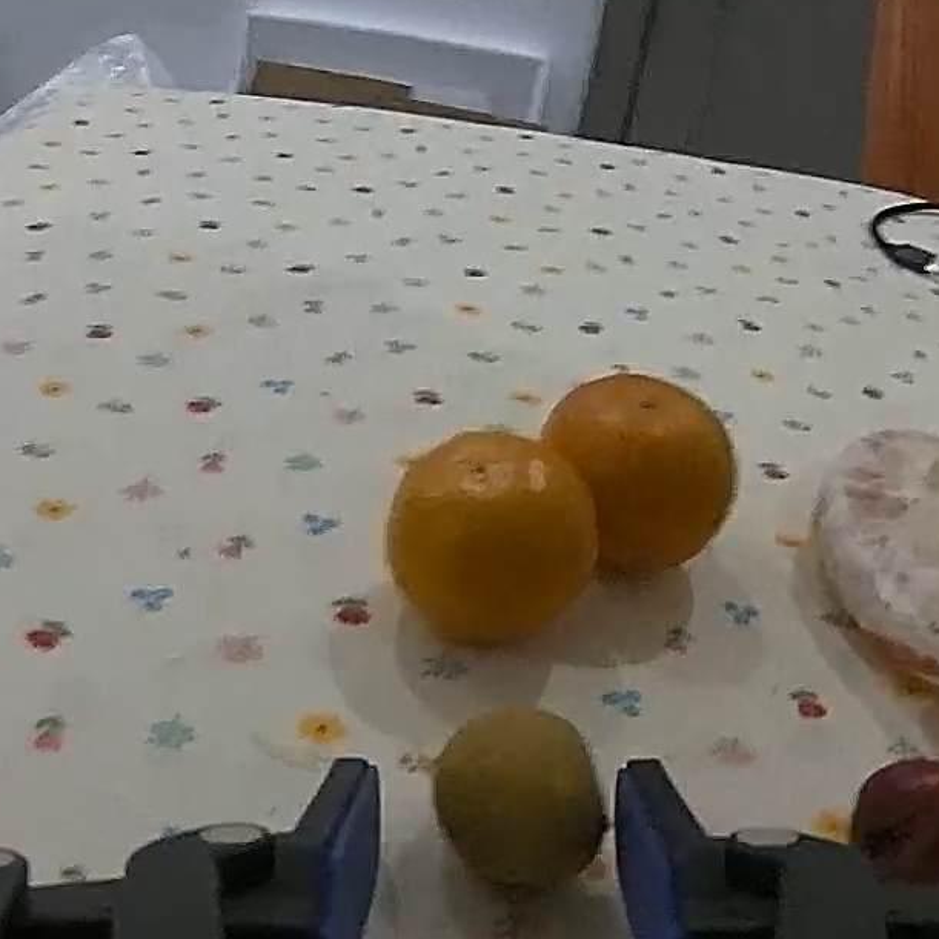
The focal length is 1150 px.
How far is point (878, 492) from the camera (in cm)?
24.7
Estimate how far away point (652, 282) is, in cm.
37.6
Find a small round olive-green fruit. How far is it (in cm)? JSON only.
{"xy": [521, 798], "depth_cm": 15.7}
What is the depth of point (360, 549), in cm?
23.0
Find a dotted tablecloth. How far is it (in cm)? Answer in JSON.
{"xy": [26, 475], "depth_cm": 22.9}
